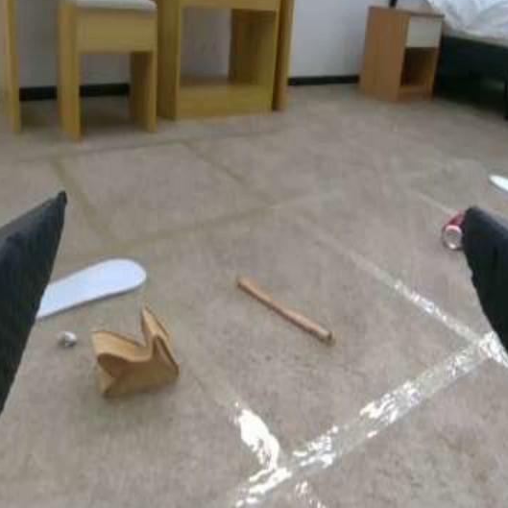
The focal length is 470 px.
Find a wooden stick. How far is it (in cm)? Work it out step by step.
Pixel: (247, 286)
Edges: (237, 281), (333, 341)
Size in the image = √((333 − 237)² + (341 − 281)²) = 113 px
True size ≈ 23.7 cm
Distance from the camera = focal length × true size / size in the image = 470 × 23.7 / 113 = 98.6 cm
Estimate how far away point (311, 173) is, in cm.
170.1
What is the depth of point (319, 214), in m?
1.418
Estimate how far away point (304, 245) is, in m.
1.245
